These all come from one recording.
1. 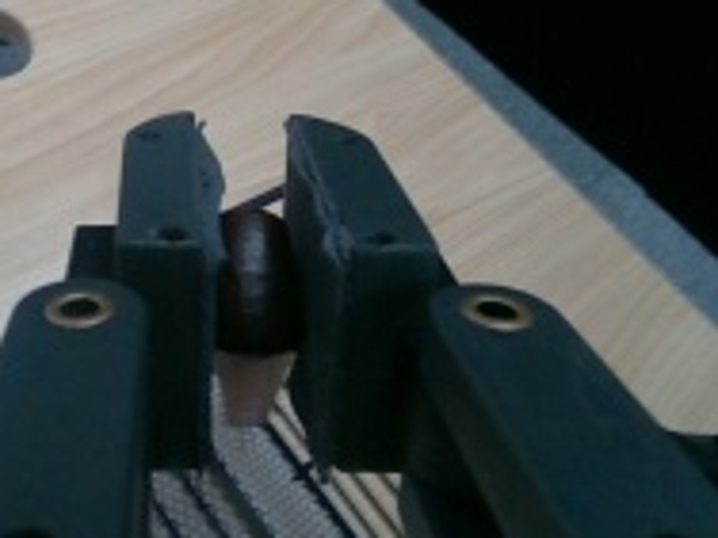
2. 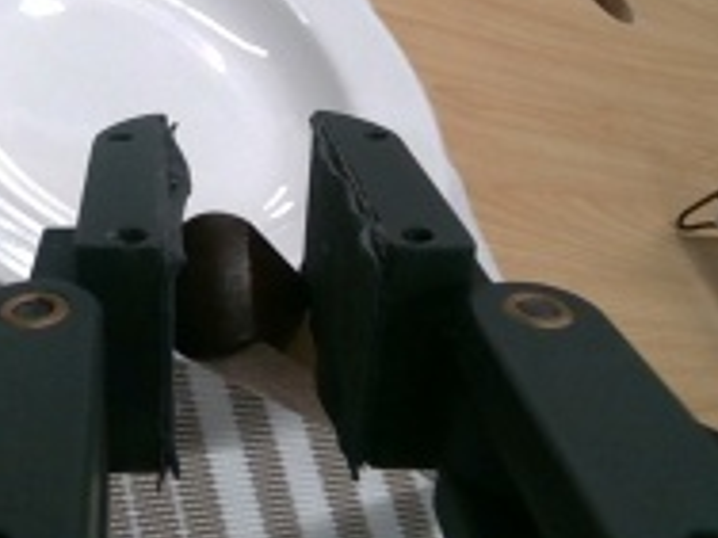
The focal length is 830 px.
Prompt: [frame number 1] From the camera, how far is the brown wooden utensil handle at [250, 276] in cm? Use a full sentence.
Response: From where the picture was taken, the brown wooden utensil handle at [250, 276] is about 10.2 centimetres away.

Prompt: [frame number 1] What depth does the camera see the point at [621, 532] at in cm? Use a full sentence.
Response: The camera sees the point at [621, 532] at a depth of 5.8 centimetres.

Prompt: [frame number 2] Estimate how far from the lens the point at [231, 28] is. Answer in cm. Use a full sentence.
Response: Judging by eye, the point at [231, 28] is 30.0 centimetres from the camera.

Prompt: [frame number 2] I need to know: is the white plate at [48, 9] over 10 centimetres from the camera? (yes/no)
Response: yes

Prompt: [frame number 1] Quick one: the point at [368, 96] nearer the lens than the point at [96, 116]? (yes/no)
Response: no

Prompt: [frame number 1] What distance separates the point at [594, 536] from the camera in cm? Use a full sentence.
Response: The scene depth at the point at [594, 536] is 5.8 centimetres.

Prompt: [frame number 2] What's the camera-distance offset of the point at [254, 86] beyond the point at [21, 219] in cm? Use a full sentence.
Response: The point at [254, 86] is more remote from the camera than the point at [21, 219] by 11.2 centimetres.

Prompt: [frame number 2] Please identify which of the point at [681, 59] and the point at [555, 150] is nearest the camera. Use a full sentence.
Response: Looking at the point at [681, 59] and the point at [555, 150], the camera sits closer to the point at [555, 150].

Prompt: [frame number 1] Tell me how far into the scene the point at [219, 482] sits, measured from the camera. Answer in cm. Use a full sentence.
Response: The camera is separated from the point at [219, 482] by 28.5 centimetres.

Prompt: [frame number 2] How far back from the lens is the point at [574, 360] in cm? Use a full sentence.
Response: Looking through the camera, the point at [574, 360] is about 7.5 centimetres away.

